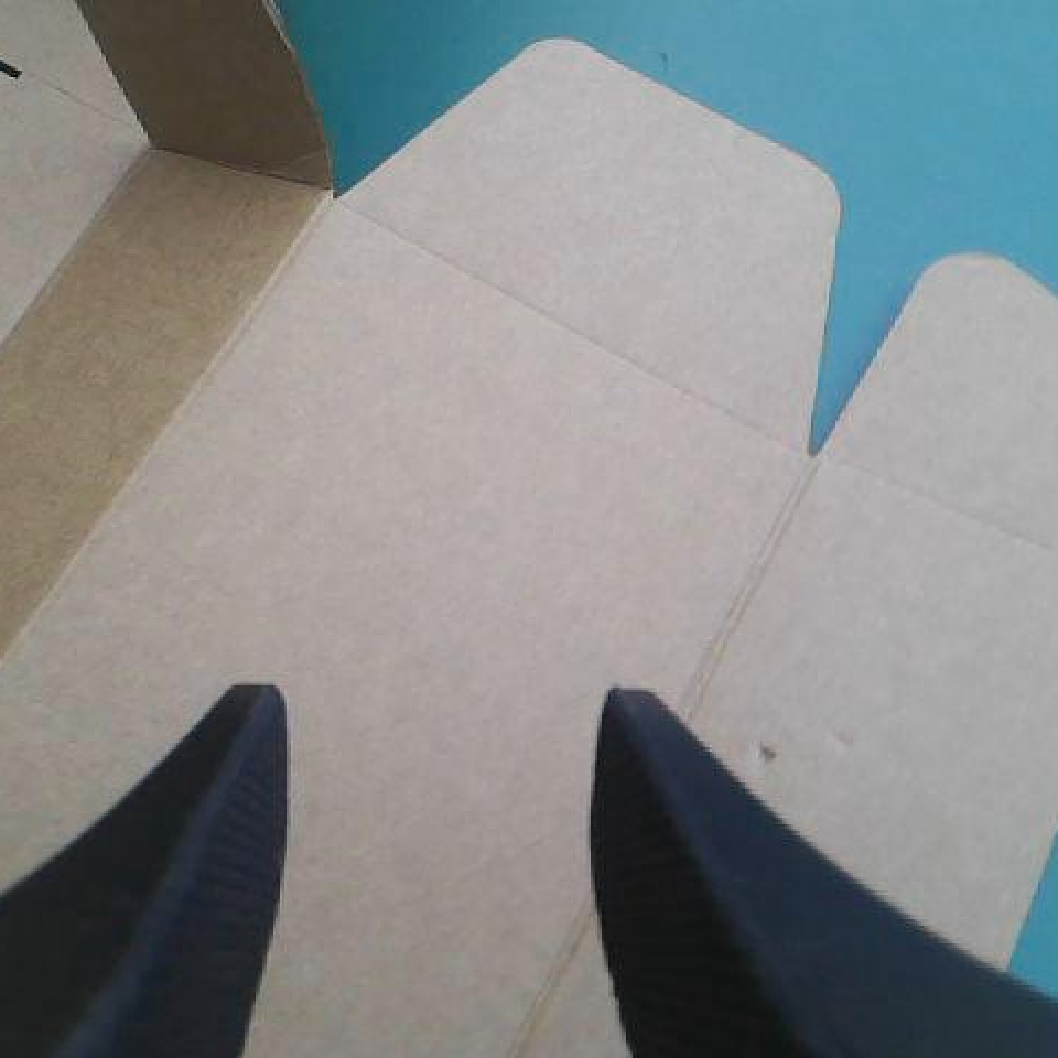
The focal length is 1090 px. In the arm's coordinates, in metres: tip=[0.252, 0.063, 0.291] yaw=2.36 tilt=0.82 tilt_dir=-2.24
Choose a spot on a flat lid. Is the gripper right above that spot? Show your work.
Flat lid: pixel (452, 441)
Spot straight below the gripper: (508, 915)
Offset right in the picture: about -0.016 m
Offset up in the picture: about 0.149 m
Picture right, in the arm's axes = (cos(yaw), sin(yaw)) = (cos(2.36), sin(2.36)) = (-0.710, 0.704)
Picture up, in the arm's axes = (-sin(yaw), cos(yaw)) = (-0.704, -0.710)
Move = offset right * picture right + offset up * picture up = -0.016 * (-0.710, 0.704) + 0.149 * (-0.704, -0.710) = (-0.094, -0.117) m
Goal = tip + move = (0.252, 0.063) + (-0.094, -0.117) = (0.158, -0.054) m
Length of the move = sqrt((-0.094)^2 + (-0.117)^2) = 0.150 m
Lined up (within 0.02 m)? 0.150 >= 0.02, so no
